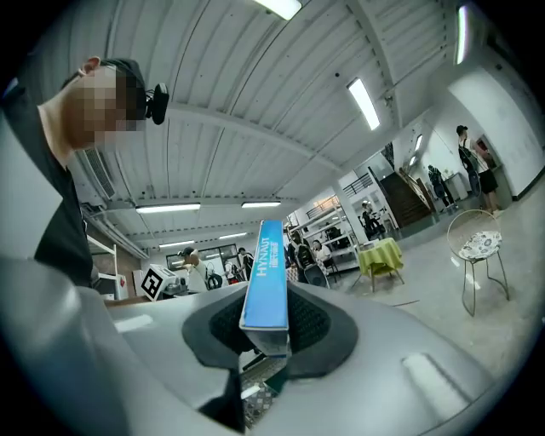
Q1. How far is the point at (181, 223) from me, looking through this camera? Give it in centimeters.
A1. 328

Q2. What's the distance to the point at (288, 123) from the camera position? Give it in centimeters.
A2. 171

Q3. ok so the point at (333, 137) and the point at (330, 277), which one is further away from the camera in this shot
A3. point at (330, 277)

